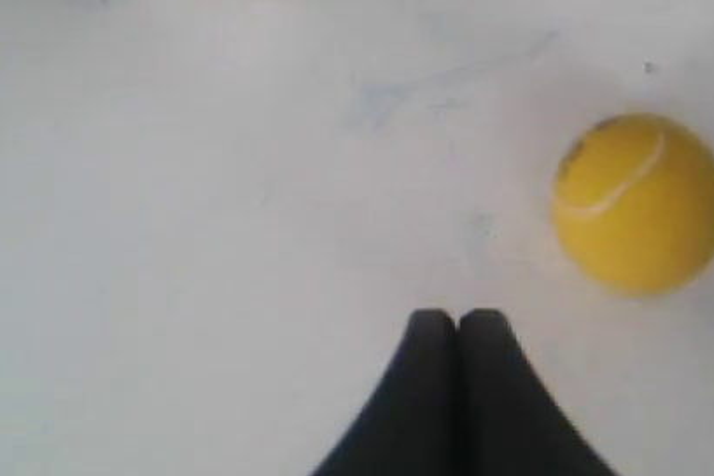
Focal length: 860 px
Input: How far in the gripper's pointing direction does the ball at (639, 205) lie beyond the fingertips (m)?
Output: Something like 0.149 m.
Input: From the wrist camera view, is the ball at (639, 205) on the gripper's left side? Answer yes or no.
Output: No.
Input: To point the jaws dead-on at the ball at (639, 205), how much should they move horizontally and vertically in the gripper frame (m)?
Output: Shift 0.061 m to the right and 0.043 m down.
